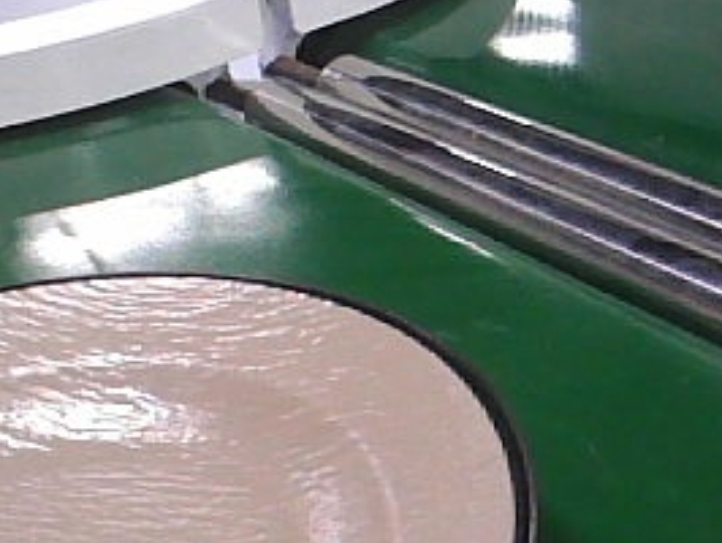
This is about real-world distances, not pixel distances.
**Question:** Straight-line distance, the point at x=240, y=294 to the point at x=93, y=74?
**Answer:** 26.4 cm.

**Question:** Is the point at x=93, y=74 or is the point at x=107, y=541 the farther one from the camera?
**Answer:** The point at x=93, y=74.

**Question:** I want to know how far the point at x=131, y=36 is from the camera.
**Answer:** 59.2 cm.

